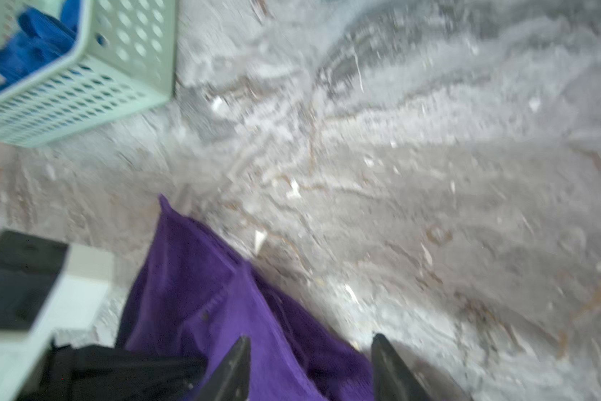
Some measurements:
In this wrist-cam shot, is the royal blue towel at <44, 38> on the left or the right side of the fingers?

Left

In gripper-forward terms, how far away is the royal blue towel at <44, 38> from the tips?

0.256 m

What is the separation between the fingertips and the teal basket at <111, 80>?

0.262 m

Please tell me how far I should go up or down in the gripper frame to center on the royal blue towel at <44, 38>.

Up: 0.127 m

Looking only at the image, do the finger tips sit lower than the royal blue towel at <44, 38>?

Yes

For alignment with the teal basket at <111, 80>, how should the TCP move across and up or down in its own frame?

Left: 0.171 m; up: 0.088 m

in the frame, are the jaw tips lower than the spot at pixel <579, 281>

Yes

